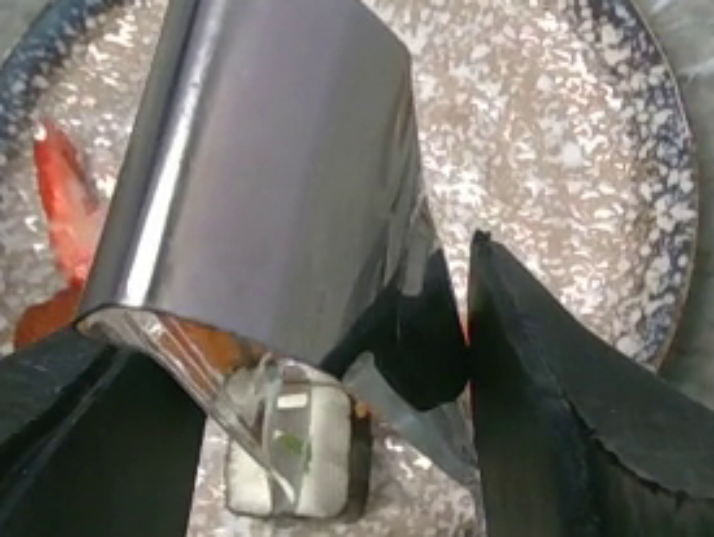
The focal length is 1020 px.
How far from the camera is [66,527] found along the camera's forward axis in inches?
3.32

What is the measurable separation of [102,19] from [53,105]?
0.040m

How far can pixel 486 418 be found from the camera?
123 millimetres

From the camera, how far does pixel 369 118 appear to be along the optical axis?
116mm

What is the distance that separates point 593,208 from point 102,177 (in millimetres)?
184

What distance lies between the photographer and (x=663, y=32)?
366 mm

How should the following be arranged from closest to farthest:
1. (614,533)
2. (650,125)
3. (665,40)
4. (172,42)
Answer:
(614,533), (172,42), (650,125), (665,40)

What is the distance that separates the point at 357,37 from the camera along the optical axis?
0.375 feet

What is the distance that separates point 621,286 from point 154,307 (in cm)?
26.0

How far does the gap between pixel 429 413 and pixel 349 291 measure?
4.0 cm

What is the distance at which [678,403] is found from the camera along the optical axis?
0.089 meters

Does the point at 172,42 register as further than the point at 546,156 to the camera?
No

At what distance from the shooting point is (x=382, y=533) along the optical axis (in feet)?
1.105

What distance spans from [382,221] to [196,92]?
0.091ft

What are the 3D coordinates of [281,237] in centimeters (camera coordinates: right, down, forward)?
(-0.8, -0.3, 10.5)

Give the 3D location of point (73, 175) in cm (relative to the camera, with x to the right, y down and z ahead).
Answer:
(-10.7, -3.6, 38.7)

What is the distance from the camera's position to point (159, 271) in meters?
0.099

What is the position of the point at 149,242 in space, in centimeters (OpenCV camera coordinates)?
(-2.0, -0.3, 10.0)

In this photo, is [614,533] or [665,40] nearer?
[614,533]

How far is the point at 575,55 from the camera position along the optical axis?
35.9cm

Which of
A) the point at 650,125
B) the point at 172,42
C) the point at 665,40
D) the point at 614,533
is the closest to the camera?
the point at 614,533
